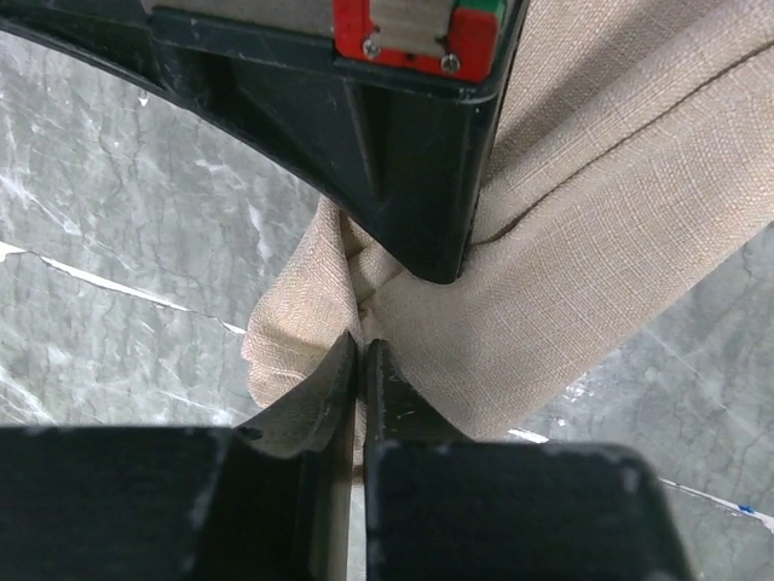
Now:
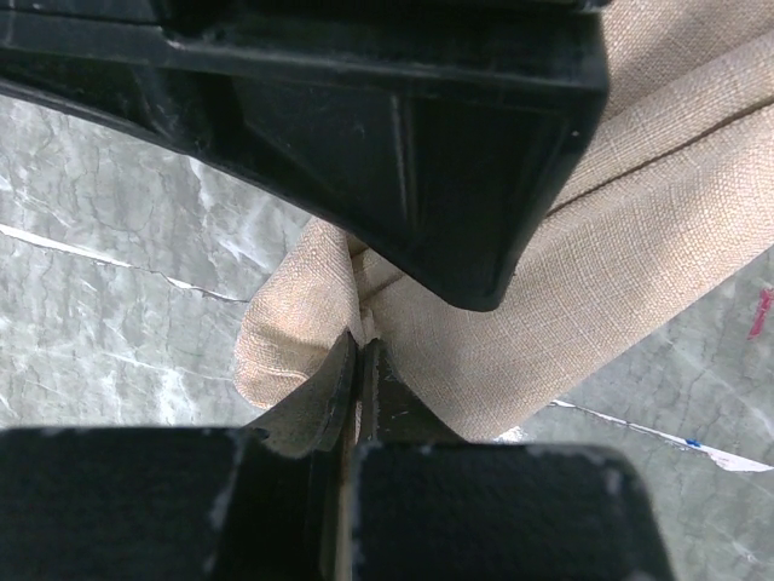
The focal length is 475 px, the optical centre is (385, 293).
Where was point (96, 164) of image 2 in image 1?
[160, 213]
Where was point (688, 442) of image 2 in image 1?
[741, 508]
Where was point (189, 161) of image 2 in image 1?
[249, 213]
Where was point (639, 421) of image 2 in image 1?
[689, 484]
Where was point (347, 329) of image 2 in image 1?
moved
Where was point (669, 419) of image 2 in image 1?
[721, 483]
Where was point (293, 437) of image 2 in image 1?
on the gripper
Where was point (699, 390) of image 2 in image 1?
[753, 456]
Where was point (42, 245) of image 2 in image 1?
[106, 286]
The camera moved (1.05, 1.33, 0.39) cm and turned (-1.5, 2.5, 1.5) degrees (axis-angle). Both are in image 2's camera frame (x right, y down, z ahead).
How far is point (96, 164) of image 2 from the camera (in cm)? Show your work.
Same point in image 1: (160, 213)
Lens distortion: small
Without the rotation = (160, 213) rotated by (1.5, -2.5, -1.5) degrees = (131, 205)
Parallax in y = 205 − 164 = 41 px
Pixels from centre = 205 − 293 = -88 px
Depth = (focal length × move down − pixels from centre × move ahead) / parallax = (475 × 1.33 − (-88) × 0.39) / 41 = (631.75 − (-34.32)) / 41 = 666.07 / 41 = 16.2 cm
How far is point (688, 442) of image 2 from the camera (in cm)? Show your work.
Same point in image 1: (741, 508)
Lens distortion: small
Without the rotation = (741, 508) rotated by (1.5, -2.5, -1.5) degrees = (711, 478)
Parallax in y = 478 − 442 = 36 px
Pixels from centre = 478 − 293 = 185 px
Depth = (focal length × move down − pixels from centre × move ahead) / parallax = (475 × 1.33 − 185 × 0.39) / 36 = (631.75 − 72.15) / 36 = 559.6 / 36 = 15.5 cm
